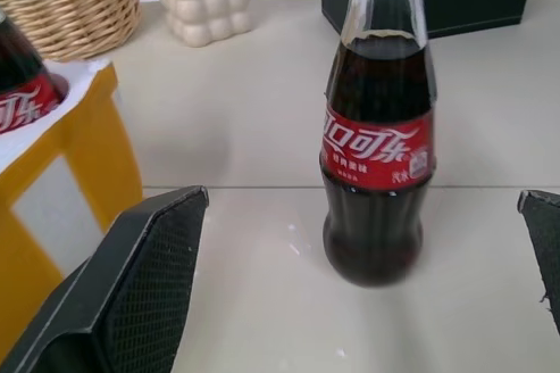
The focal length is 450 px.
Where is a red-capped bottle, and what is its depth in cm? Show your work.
Pixel: (378, 144)
Edge pixels: (327, 100), (434, 102)
Apparent span = sqrt((434 - 327)^2 + (102 - 100)^2) = 107 px
True span: about 5.0 cm
Distance from the camera = focal length * true span / apparent span = 450 * 5.0 / 107 = 21.0 cm
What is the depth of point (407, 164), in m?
0.21
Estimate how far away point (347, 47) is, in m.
0.20
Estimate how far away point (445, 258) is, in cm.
27.0
